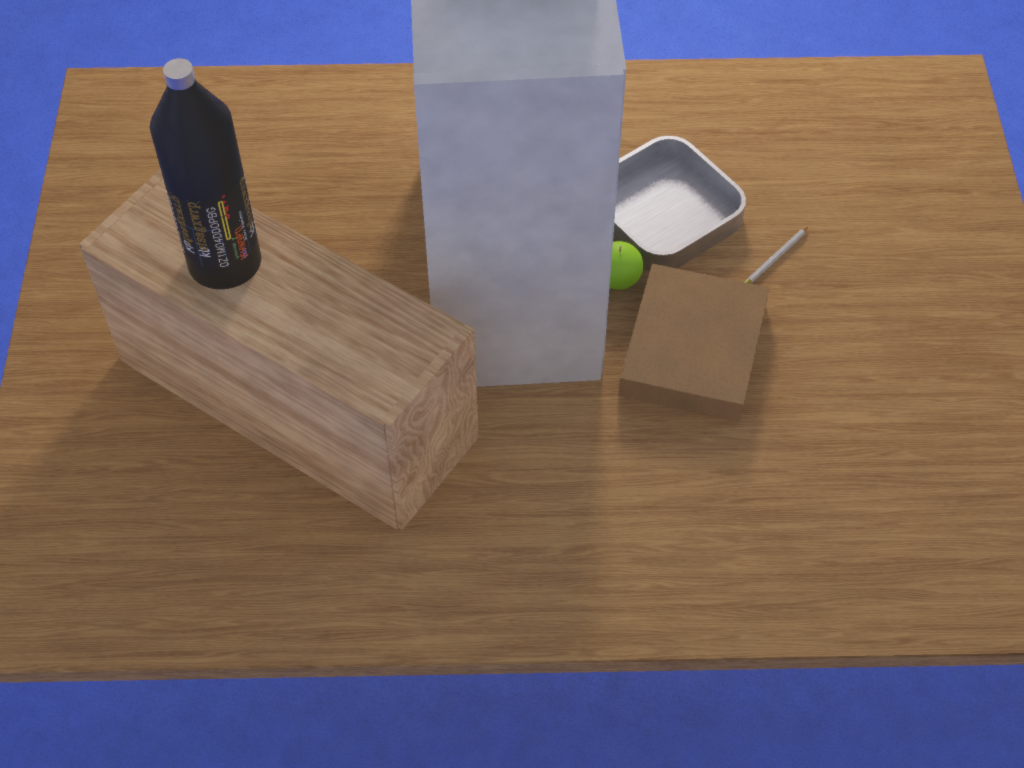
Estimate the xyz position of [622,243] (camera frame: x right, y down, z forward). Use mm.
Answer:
(149, -190, 2097)

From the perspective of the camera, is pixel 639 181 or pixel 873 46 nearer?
pixel 639 181

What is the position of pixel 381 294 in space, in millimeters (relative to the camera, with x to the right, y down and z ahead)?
(-154, -105, 1826)

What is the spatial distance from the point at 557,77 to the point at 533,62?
33 mm

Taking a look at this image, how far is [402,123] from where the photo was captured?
7.563 ft

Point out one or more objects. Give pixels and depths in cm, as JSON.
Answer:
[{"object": "bottle", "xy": [204, 181], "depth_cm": 167.9}, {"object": "tray", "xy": [674, 202], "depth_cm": 221.0}]

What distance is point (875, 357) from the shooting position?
205.7 centimetres

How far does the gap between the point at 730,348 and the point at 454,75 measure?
24.00 inches

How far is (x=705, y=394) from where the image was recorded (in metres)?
1.975

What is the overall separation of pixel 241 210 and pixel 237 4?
179.1cm

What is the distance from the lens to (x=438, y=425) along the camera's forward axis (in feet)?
6.056

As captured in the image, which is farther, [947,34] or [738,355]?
[947,34]

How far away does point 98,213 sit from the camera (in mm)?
2206

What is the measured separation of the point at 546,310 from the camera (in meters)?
1.908

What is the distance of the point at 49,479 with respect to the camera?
6.409 feet

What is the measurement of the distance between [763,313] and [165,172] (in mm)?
808

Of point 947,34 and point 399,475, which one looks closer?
point 399,475

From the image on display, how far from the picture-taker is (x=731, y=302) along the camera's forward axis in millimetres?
2059
